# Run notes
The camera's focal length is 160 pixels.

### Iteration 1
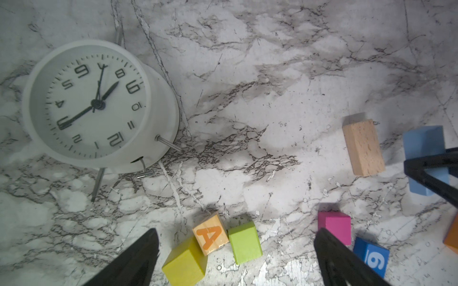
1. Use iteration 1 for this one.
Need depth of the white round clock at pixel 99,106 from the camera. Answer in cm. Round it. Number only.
14

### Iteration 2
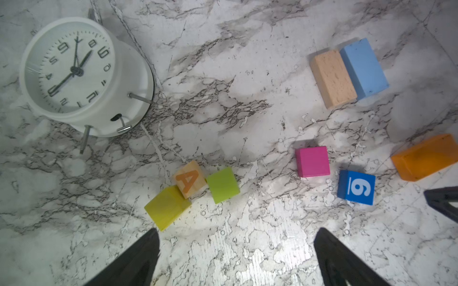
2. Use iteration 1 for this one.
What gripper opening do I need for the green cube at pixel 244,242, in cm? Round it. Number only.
3
